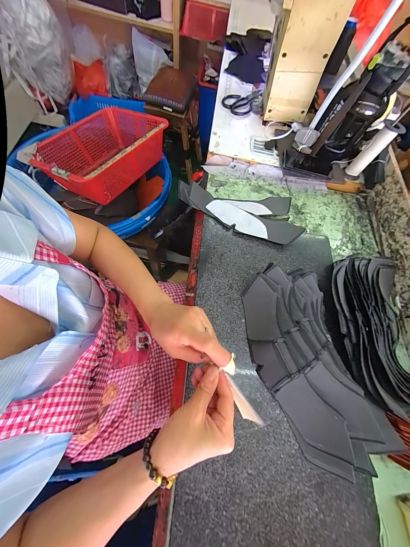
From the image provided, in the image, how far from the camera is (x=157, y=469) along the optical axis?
0.200 m

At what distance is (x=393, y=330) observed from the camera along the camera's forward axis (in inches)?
16.37

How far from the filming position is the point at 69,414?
0.746ft

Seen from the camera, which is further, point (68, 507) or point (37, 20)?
point (37, 20)

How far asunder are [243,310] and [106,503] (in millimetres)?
324

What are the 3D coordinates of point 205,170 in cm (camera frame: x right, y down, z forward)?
(0.3, -31.5, 59.4)

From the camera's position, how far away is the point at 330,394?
32.0 cm

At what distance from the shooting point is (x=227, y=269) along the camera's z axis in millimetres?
444

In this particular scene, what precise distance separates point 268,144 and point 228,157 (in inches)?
6.44

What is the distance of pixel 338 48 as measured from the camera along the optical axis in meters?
0.531

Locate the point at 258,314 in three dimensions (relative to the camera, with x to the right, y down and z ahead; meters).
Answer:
(0.110, 0.084, 0.396)

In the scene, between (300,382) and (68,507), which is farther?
(300,382)

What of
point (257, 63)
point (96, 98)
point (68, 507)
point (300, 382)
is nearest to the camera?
point (68, 507)

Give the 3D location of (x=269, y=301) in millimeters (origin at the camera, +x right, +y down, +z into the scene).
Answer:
(130, 57, 391)

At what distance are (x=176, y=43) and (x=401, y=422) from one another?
2.166 meters

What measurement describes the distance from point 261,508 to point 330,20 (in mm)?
982

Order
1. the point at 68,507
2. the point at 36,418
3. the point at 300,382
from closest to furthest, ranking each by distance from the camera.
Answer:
the point at 36,418 < the point at 68,507 < the point at 300,382

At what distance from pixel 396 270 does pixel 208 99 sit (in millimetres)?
1466

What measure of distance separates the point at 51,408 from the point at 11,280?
140 millimetres

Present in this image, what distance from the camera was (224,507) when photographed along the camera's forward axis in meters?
0.296

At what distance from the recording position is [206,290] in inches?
16.52

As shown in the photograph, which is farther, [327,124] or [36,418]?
[327,124]

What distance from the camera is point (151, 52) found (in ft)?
4.551
